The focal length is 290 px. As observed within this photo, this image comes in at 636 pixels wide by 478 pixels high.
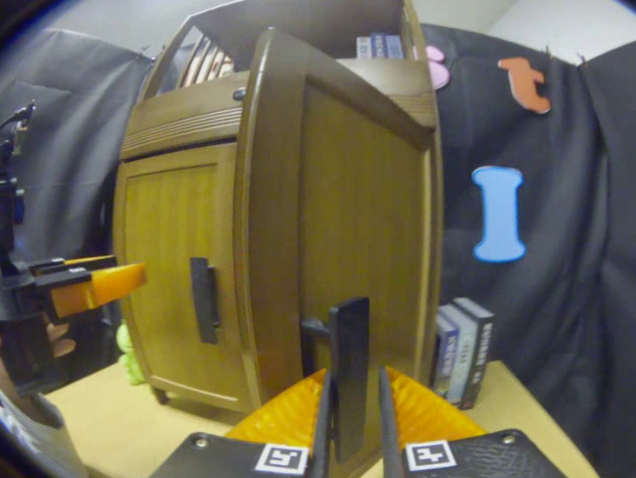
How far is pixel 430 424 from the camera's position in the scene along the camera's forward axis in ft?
0.251

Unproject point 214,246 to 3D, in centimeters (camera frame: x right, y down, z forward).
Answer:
(-15.0, 1.0, 38.2)

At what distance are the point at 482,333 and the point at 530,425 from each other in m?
0.288

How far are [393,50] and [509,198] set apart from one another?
538mm

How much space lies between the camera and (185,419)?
42.6 centimetres

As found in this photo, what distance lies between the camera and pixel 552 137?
594mm

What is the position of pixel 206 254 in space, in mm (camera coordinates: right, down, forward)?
(-166, 23, 386)

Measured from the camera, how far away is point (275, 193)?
15.9 cm

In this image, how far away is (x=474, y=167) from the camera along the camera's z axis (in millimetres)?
644

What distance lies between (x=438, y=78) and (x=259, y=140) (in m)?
0.815

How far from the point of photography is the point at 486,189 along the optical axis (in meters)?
0.637

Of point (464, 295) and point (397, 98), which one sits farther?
point (464, 295)

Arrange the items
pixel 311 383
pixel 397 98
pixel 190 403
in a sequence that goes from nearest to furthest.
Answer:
1. pixel 311 383
2. pixel 397 98
3. pixel 190 403

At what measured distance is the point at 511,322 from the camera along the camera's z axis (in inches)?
24.70

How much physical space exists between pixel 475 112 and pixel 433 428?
2.825ft

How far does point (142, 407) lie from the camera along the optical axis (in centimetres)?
43.3

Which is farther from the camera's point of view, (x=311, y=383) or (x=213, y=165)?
(x=213, y=165)
